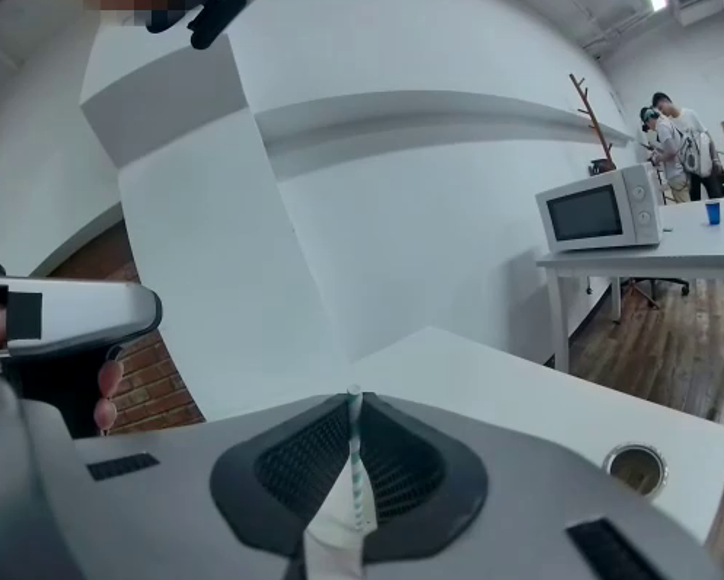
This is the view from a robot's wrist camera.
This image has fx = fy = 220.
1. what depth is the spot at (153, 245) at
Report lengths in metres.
Roughly 0.387 m.
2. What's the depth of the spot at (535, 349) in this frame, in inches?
38.7 in.
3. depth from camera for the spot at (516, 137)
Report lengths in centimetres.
That's 88.5 cm.
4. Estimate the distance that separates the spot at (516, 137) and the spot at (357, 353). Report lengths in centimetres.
Straight line: 132.2 cm.
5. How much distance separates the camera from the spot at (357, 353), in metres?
Depth: 0.713 m.
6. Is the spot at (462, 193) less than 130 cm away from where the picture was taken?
yes
